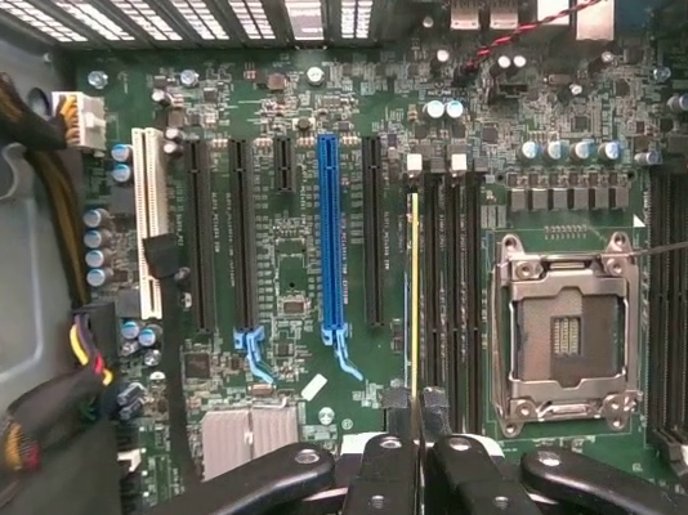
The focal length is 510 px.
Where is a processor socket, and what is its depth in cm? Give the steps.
Location: (568, 335)
Endpoints: (563, 254), (567, 418)
Apparent size = √((567 − 563)² + (418 − 254)²) = 164 px
Real size ≈ 8.3 cm
Distance = focal length × real size / apparent size = 510 × 8.3 / 164 = 25.8 cm
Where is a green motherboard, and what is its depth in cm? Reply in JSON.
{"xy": [251, 124], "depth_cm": 23.9}
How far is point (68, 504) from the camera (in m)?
0.185
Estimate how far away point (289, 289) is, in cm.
24.5
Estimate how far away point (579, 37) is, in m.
0.216
